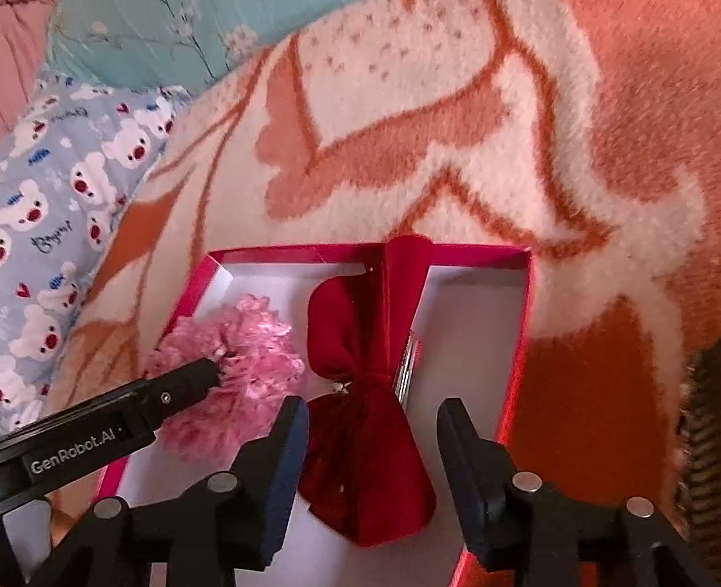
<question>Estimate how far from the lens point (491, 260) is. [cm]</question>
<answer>16.5 cm or so.</answer>
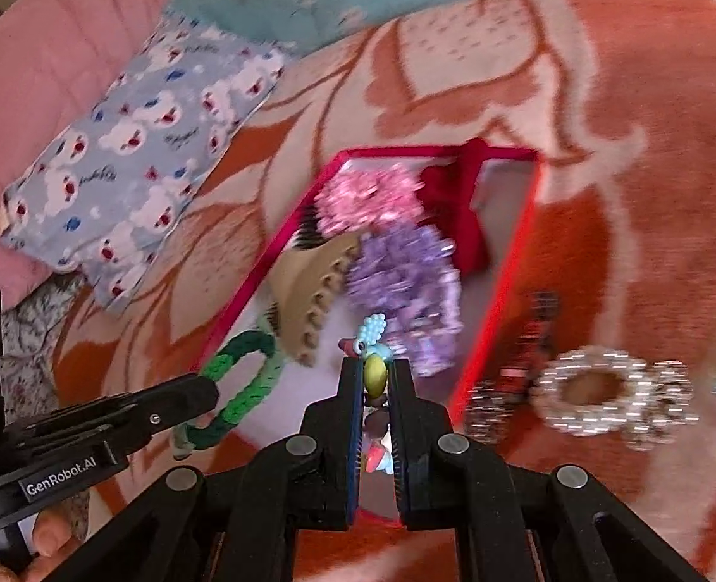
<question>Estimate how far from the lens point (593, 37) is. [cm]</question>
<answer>30.5 cm or so.</answer>
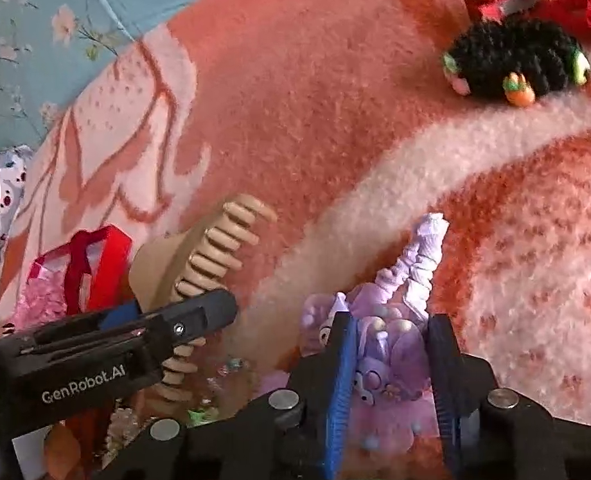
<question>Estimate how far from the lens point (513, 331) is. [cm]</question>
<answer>11.3 cm or so.</answer>
